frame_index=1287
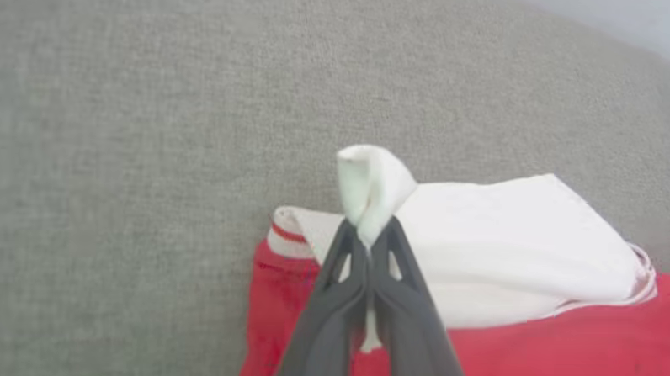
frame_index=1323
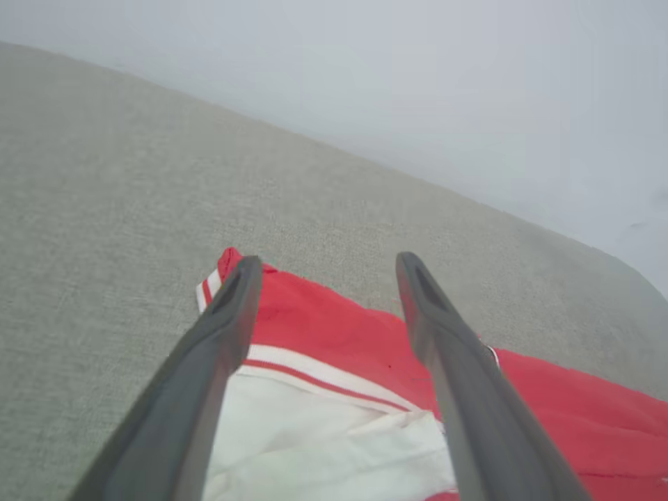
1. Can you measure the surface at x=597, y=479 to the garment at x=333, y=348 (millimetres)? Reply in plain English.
Looks like 222 millimetres.
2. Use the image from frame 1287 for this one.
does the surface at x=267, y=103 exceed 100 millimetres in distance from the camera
yes
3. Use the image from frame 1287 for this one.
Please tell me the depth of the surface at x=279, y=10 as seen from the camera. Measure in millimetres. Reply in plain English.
245 millimetres from the camera.
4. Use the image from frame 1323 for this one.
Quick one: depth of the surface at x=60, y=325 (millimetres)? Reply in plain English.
It's roughly 177 millimetres from the lens.
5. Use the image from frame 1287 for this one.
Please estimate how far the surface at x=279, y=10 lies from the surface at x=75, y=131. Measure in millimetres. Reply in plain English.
Approximately 125 millimetres.
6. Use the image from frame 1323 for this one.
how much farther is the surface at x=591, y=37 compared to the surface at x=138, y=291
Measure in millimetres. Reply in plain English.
287 millimetres more distance.
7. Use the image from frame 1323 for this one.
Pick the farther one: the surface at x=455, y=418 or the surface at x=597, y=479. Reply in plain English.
The surface at x=597, y=479 is further.
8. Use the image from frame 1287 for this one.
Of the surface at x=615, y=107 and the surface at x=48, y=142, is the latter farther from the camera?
no
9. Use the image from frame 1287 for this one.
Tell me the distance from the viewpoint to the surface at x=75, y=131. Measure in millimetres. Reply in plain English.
Estimated at 182 millimetres.
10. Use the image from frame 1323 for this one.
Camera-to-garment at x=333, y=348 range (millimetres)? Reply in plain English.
213 millimetres or so.
